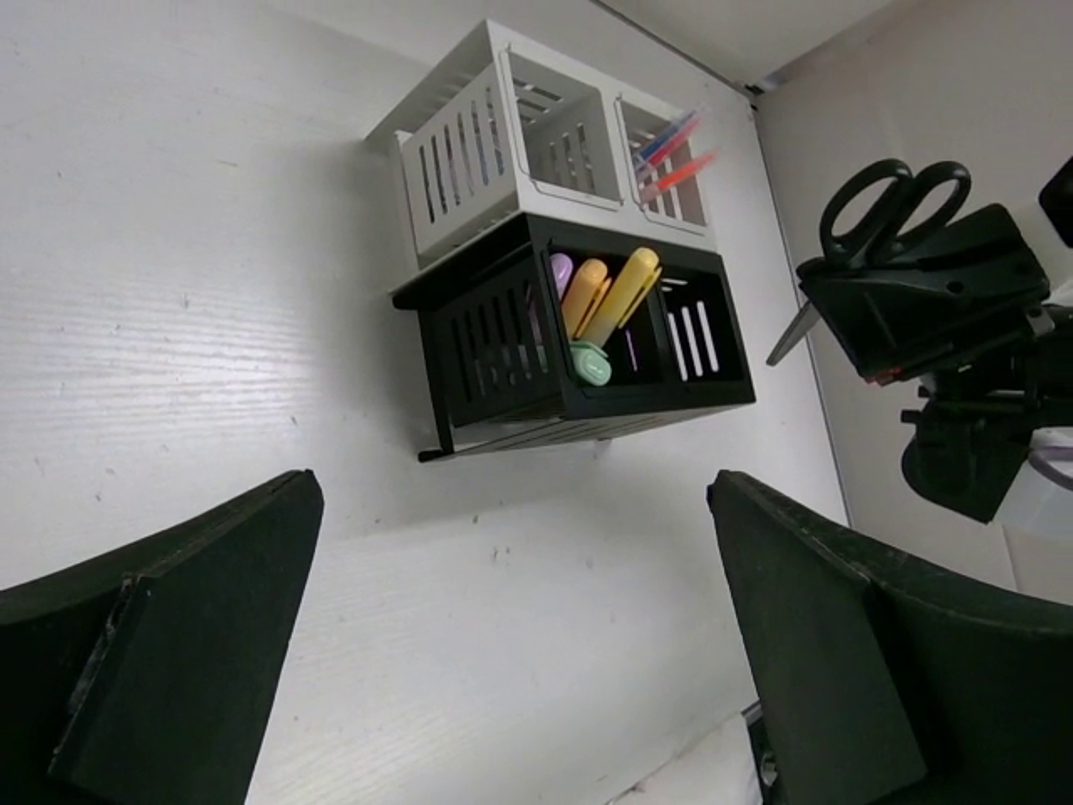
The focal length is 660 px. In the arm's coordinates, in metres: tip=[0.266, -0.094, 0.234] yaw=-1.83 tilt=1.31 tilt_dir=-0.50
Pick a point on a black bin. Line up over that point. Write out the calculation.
Black bin: pixel (493, 334)
Going straight down, the gripper lands at: (210, 565)
Gap right in the image: about 0.106 m
Gap up in the image: about 0.124 m
Image right, in the arm's axes = (cos(yaw), sin(yaw)) = (cos(-1.83), sin(-1.83)) = (-0.256, -0.967)
Image up, in the arm's axes = (-sin(yaw), cos(yaw)) = (0.967, -0.256)
Move = gap right * image right + gap up * image up = 0.106 * (-0.256, -0.967) + 0.124 * (0.967, -0.256) = (0.093, -0.134) m
Goal = tip + move = (0.266, -0.094) + (0.093, -0.134) = (0.359, -0.228) m
Length of the move = sqrt(0.093^2 + (-0.134)^2) = 0.163 m
Lined up already (within 0.02 m)? 0.163 >= 0.02, so no
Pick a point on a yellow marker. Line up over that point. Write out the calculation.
Yellow marker: pixel (639, 275)
Going straight down, the gripper lands at: (210, 565)
Gap right in the image: about 0.156 m
Gap up in the image: about 0.152 m
Image right, in the arm's axes = (cos(yaw), sin(yaw)) = (cos(-1.83), sin(-1.83)) = (-0.256, -0.967)
Image up, in the arm's axes = (-sin(yaw), cos(yaw)) = (0.967, -0.256)
Move = gap right * image right + gap up * image up = 0.156 * (-0.256, -0.967) + 0.152 * (0.967, -0.256) = (0.107, -0.190) m
Goal = tip + move = (0.266, -0.094) + (0.107, -0.190) = (0.373, -0.284) m
Length of the move = sqrt(0.107^2 + (-0.190)^2) = 0.218 m
Lined up already (within 0.02 m)? 0.218 >= 0.02, so no
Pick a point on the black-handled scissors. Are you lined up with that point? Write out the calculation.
Black-handled scissors: pixel (877, 242)
Going straight down, the gripper lands at: (210, 565)
Gap right in the image: about 0.213 m
Gap up in the image: about 0.146 m
Image right, in the arm's axes = (cos(yaw), sin(yaw)) = (cos(-1.83), sin(-1.83)) = (-0.256, -0.967)
Image up, in the arm's axes = (-sin(yaw), cos(yaw)) = (0.967, -0.256)
Move = gap right * image right + gap up * image up = 0.213 * (-0.256, -0.967) + 0.146 * (0.967, -0.256) = (0.087, -0.243) m
Goal = tip + move = (0.266, -0.094) + (0.087, -0.243) = (0.353, -0.337) m
Length of the move = sqrt(0.087^2 + (-0.243)^2) = 0.258 m
Lined up (within 0.02 m)? 0.258 >= 0.02, so no
